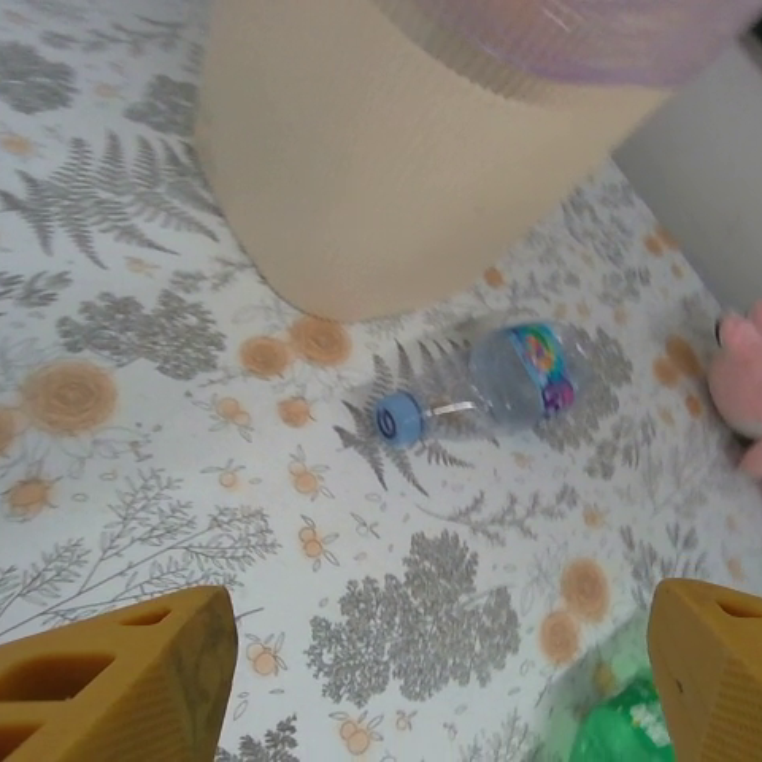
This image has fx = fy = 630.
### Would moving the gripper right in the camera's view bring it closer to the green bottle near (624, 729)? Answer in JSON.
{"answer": "yes"}

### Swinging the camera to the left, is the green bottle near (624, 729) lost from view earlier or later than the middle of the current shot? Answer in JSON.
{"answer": "earlier"}

